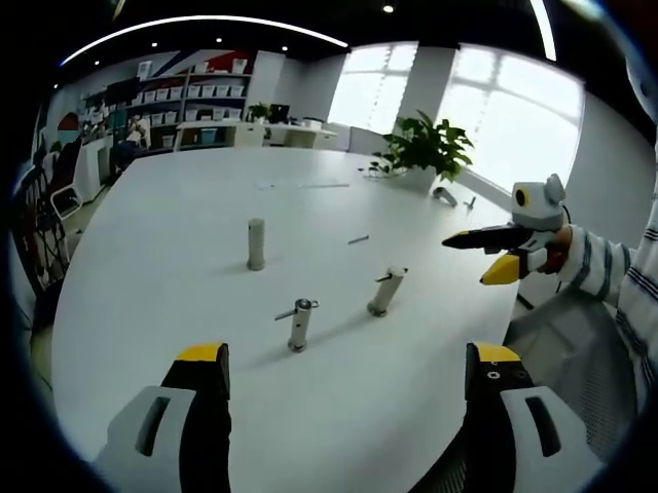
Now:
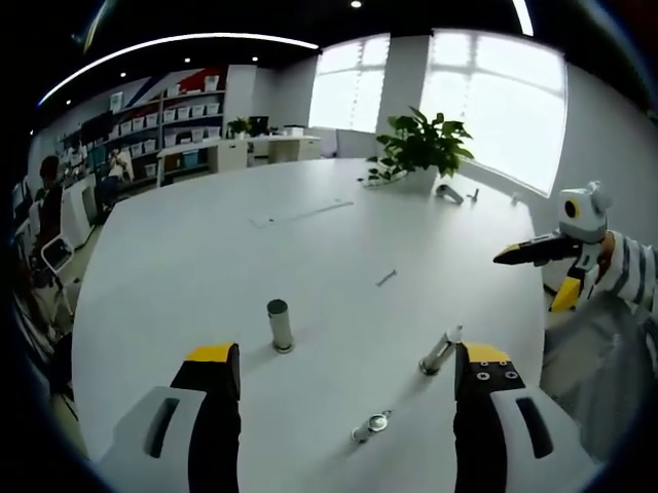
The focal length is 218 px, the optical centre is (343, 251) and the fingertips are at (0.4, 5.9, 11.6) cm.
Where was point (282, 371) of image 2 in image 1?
[248, 282]
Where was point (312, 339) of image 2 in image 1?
[282, 266]
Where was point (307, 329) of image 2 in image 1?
[280, 258]
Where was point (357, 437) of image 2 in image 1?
[291, 343]
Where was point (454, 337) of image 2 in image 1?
[397, 272]
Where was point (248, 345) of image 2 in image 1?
[227, 261]
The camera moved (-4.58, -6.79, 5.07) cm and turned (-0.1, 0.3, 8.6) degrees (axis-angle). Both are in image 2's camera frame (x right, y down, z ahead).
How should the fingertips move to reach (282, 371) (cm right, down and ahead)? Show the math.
Same point in image 1: (248, 282)
Lens distortion: too large to triangulate
Depth by eye ≈ 19.2 cm
Right of the camera ≈ -6.3 cm
Down from the camera ≈ 12.2 cm
From the fingertips = (right, down, depth) - fingertips = (-6.3, 12.2, 19.2) - (0.4, 5.9, 11.6) = (-6.7, 6.3, 7.6) cm
Is that point where the fingertips would close? no
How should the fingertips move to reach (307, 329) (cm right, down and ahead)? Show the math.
Same point in image 1: (280, 258)
Lens distortion: small
Corrected for the turn = (280, 258) rotated by (0.1, -0.3, -8.6) degrees = (281, 267)
Shift in y = 267 - 329 = -62 px
Pixels from centre = 267 - 251 = 16 px
Depth = (focal length · move down - pixels from centre · move ahead) / shift = (218 · (-6.79) - 16 · 5.07) / (-62) = (-1480.22 - 81.12) / (-62) = -1561.34 / (-62) = 25.2 cm
Right of the camera ≈ -4.4 cm
Down from the camera ≈ 9.5 cm
From the fingertips = (right, down, depth) - fingertips = (-4.4, 9.5, 25.2) - (0.4, 5.9, 11.6) = (-4.8, 3.6, 13.6) cm
Is that point where the fingertips would close? no
